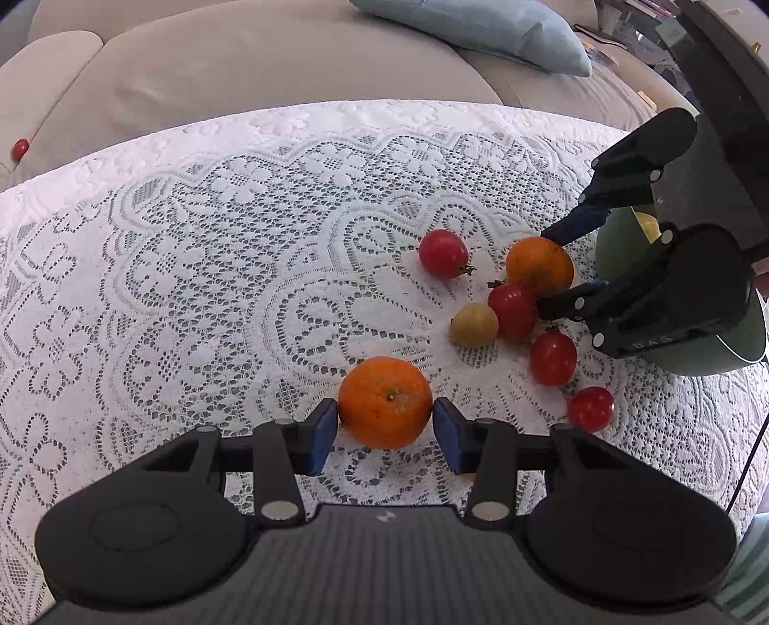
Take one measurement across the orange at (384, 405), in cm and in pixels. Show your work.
Physical size ≈ 4.1 cm
Edges: (380, 449), (389, 357)
Size in pixels = √((389 − 380)² + (449 − 357)²) = 92 px
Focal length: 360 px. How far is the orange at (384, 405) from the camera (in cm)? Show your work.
Distance = focal length × physical size / size in pixels = 360 × 4.1 / 92 = 16.0 cm
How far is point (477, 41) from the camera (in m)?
0.472
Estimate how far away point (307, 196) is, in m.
0.246
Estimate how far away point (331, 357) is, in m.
0.192
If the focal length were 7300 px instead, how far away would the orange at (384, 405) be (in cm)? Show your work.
Distance = focal length × physical size / size in pixels = 7300 × 4.1 / 92 = 325.3 cm
